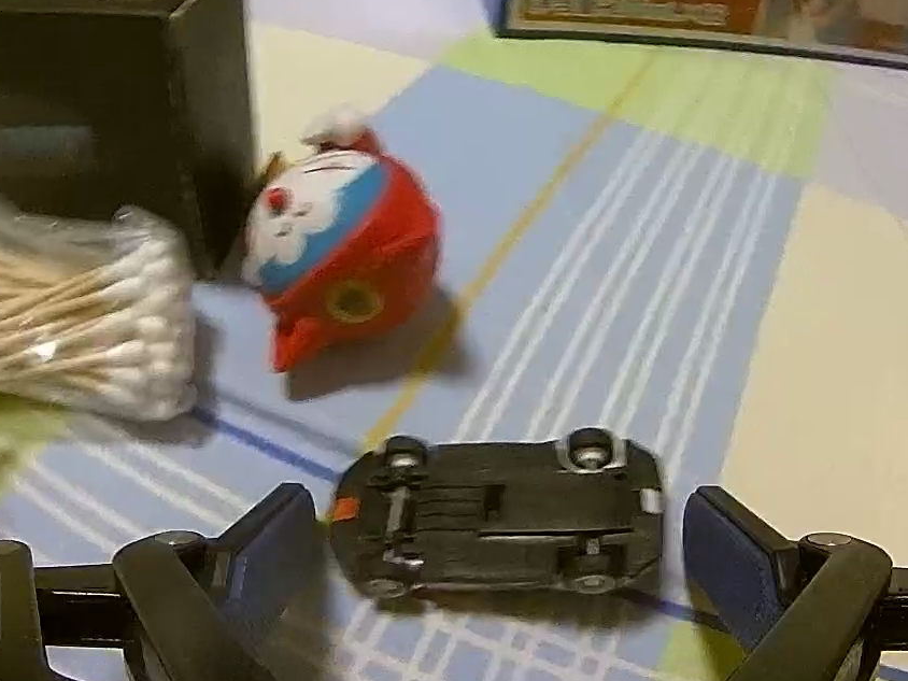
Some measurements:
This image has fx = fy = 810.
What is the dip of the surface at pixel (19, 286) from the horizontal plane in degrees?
17

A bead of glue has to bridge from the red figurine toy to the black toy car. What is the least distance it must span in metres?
0.04

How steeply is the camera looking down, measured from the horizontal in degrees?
48

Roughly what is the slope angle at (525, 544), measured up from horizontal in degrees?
73

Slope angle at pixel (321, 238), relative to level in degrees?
41

